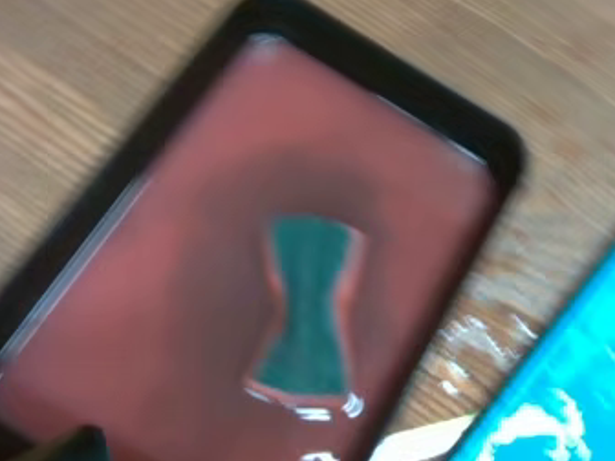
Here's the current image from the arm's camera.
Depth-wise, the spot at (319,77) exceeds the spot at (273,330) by 5.3 centimetres.
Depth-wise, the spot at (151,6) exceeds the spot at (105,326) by 6.3 centimetres.
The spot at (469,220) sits 34.2 centimetres from the camera.
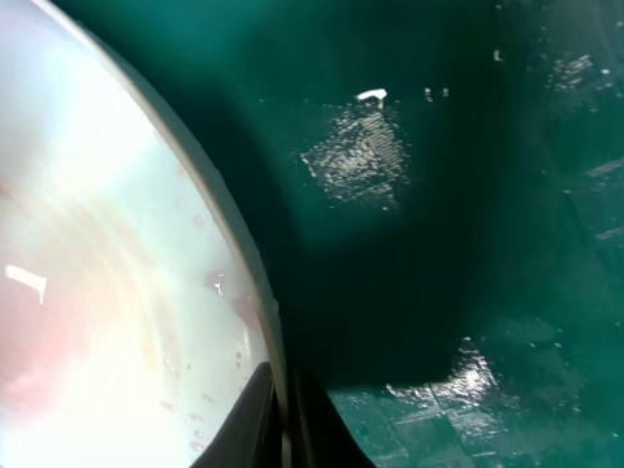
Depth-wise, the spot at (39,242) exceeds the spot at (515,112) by 3.7 centimetres.
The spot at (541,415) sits 9.0 centimetres from the camera.
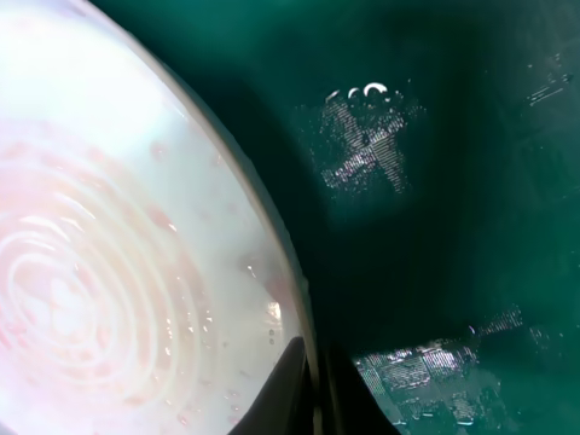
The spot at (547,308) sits 8.1 centimetres from the camera.
